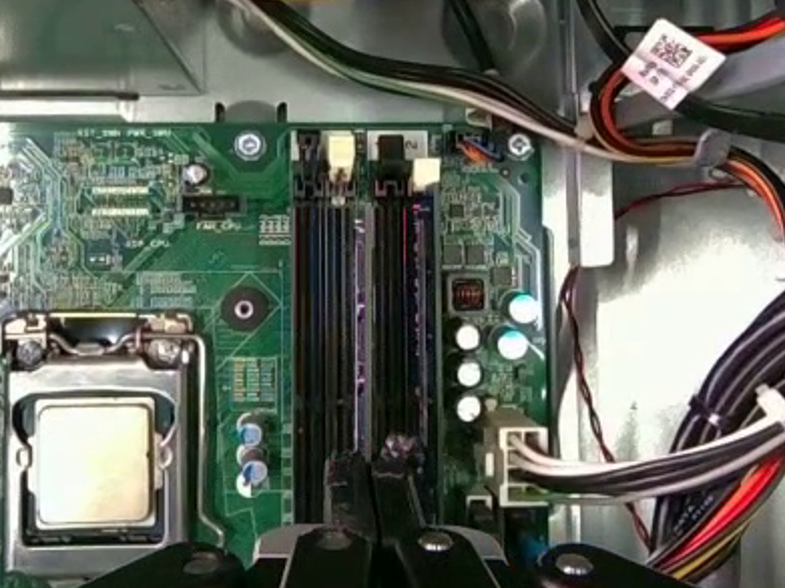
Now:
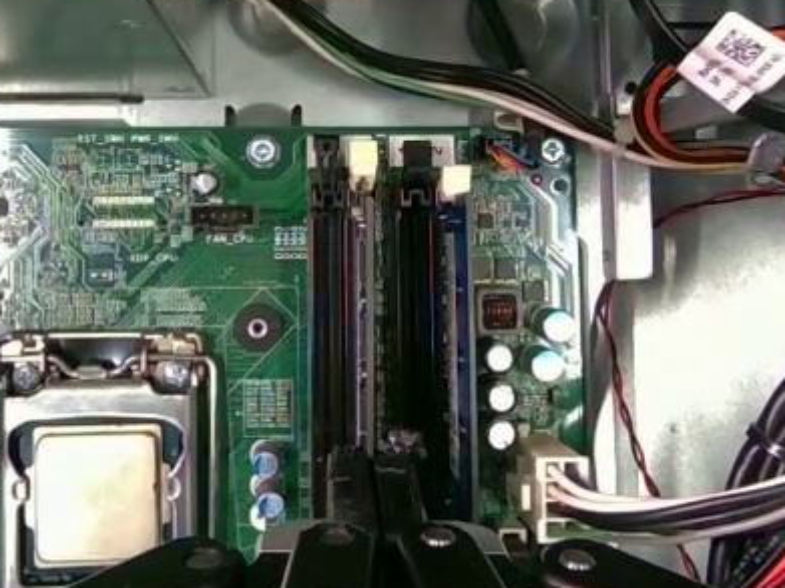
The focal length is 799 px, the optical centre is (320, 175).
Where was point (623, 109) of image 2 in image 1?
[584, 107]
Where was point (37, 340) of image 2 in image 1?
[39, 319]
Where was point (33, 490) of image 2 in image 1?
[35, 458]
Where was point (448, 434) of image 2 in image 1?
[418, 407]
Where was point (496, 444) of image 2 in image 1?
[464, 417]
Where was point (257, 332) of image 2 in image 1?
[244, 313]
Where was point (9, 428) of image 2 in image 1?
[13, 400]
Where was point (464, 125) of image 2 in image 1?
[437, 121]
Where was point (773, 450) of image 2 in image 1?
[712, 419]
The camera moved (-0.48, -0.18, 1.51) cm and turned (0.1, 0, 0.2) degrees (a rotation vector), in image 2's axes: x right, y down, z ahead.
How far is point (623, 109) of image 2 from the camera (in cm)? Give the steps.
Same point in image 1: (584, 107)
Lens distortion: small
Corrected for the turn = (584, 107) rotated by (-0.1, 0, -0.2) degrees = (584, 107)
Shift in x = 584 − 623 = -39 px
Pixels from centre = 584 − 320 = 264 px
Depth = (focal length × move right − pixels from centre × move ahead) ÷ shift = (799 × (-0.48) − 264 × 1.51) ÷ (-39) = (-383.52 − 398.64) ÷ (-39) = -782.16 ÷ (-39) = 20.1 cm
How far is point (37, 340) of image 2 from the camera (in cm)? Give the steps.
Same point in image 1: (39, 319)
Lens distortion: small
Corrected for the turn = (39, 319) rotated by (-0.1, 0, -0.2) degrees = (39, 321)
Shift in y = 321 − 340 = -19 px
Pixels from centre = 321 − 175 = 146 px
Depth = (focal length × move down − pixels from centre × move ahead) ÷ shift = (799 × (-0.18) − 146 × 1.51) ÷ (-19) = (-143.82 − 220.46) ÷ (-19) = -364.28 ÷ (-19) = 19.2 cm
